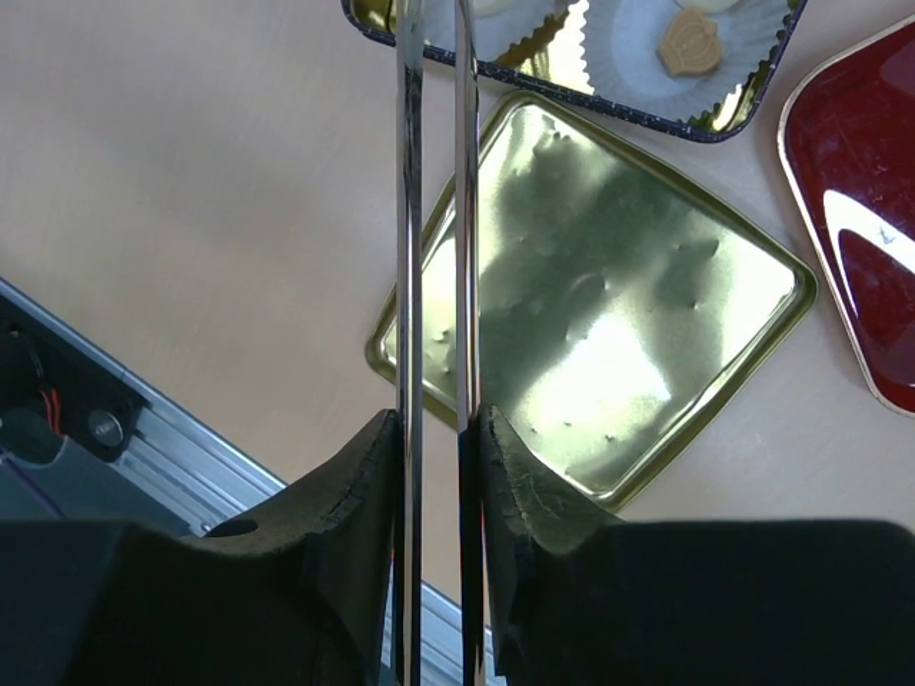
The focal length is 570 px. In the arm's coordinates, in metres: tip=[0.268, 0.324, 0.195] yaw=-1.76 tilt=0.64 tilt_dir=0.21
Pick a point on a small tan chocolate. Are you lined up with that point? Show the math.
Small tan chocolate: pixel (691, 50)
Going straight down, the gripper lands at: (539, 295)
Gap right in the image: about 0.064 m
Gap up in the image: about 0.110 m
Image right, in the arm's axes = (cos(yaw), sin(yaw)) = (cos(-1.76), sin(-1.76)) = (-0.188, -0.982)
Image up, in the arm's axes = (-sin(yaw), cos(yaw)) = (0.982, -0.188)
Move = gap right * image right + gap up * image up = 0.064 * (-0.188, -0.982) + 0.110 * (0.982, -0.188) = (0.096, -0.084) m
Goal = tip + move = (0.268, 0.324) + (0.096, -0.084) = (0.364, 0.240) m
Distance to move = sqrt(0.096^2 + (-0.084)^2) = 0.128 m
Lined up (within 0.02 m)? 0.128 >= 0.02, so no
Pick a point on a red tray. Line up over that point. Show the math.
Red tray: pixel (847, 132)
Going straight down, the gripper lands at: (539, 295)
Gap right in the image: about 0.132 m
Gap up in the image: about 0.077 m
Image right, in the arm's axes = (cos(yaw), sin(yaw)) = (cos(-1.76), sin(-1.76)) = (-0.188, -0.982)
Image up, in the arm's axes = (-sin(yaw), cos(yaw)) = (0.982, -0.188)
Move = gap right * image right + gap up * image up = 0.132 * (-0.188, -0.982) + 0.077 * (0.982, -0.188) = (0.051, -0.144) m
Goal = tip + move = (0.268, 0.324) + (0.051, -0.144) = (0.319, 0.180) m
Distance to move = sqrt(0.051^2 + (-0.144)^2) = 0.153 m
Lined up before the move (within 0.02 m)? 0.153 >= 0.02, so no
